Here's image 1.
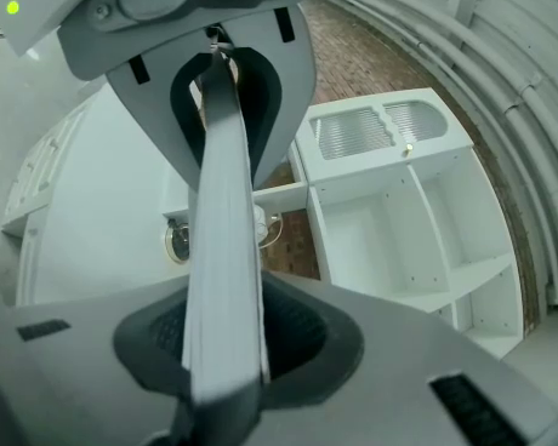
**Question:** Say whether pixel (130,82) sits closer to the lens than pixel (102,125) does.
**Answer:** Yes

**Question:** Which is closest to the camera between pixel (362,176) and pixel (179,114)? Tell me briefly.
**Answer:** Depth-wise, of pixel (362,176) and pixel (179,114), the nearer is pixel (179,114).

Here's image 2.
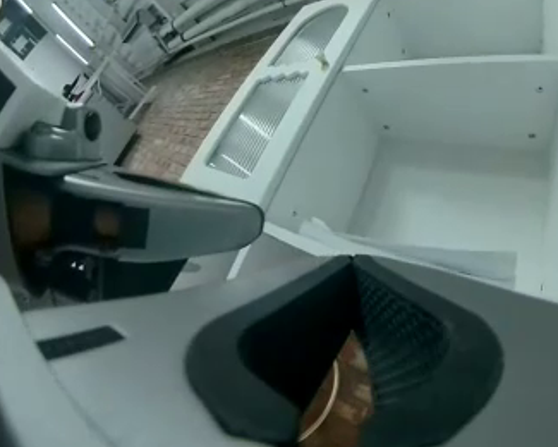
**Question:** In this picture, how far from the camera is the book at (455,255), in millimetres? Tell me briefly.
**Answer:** The distance between the lens and the book at (455,255) is 218 millimetres.

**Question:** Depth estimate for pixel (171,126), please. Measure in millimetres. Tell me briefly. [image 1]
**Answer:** Pixel (171,126) has a depth from the camera of 67 millimetres.

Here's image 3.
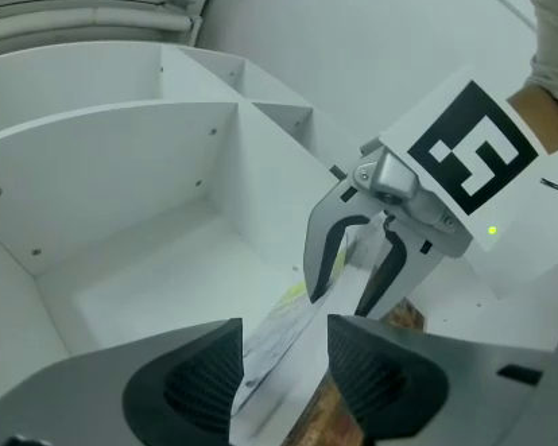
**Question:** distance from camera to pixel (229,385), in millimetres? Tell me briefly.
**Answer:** From the lens, pixel (229,385) is about 86 millimetres away.

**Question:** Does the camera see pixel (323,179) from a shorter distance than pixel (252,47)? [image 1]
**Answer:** No

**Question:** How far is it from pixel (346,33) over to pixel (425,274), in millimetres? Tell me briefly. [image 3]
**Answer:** Going straight from pixel (346,33) to pixel (425,274) covers 946 millimetres.

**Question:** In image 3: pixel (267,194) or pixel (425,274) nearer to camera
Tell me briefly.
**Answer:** Depth-wise, of pixel (267,194) and pixel (425,274), the nearer is pixel (425,274).

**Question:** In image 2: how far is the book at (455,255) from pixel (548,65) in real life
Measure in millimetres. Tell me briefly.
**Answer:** Straight-line distance, pixel (548,65) to the book at (455,255): 287 millimetres.

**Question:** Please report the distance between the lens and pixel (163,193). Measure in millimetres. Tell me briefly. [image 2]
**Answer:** In camera coordinates, pixel (163,193) has a depth of 124 millimetres.

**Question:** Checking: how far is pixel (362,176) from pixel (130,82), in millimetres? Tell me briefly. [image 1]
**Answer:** Going straight from pixel (362,176) to pixel (130,82) covers 579 millimetres.

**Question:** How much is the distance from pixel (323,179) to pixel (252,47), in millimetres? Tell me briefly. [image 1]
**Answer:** As the crow flies, pixel (323,179) to pixel (252,47) is 479 millimetres.

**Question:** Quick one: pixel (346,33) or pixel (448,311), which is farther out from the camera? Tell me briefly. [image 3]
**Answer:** Seen from the camera, of pixel (448,311) and pixel (346,33) the further one is pixel (346,33).

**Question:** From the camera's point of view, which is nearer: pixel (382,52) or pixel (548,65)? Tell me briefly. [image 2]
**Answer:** Of pixel (548,65) and pixel (382,52), the one nearer the lens is pixel (548,65).

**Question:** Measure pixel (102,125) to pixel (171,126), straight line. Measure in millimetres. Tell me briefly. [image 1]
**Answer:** The direct distance between pixel (102,125) and pixel (171,126) works out to 527 millimetres.

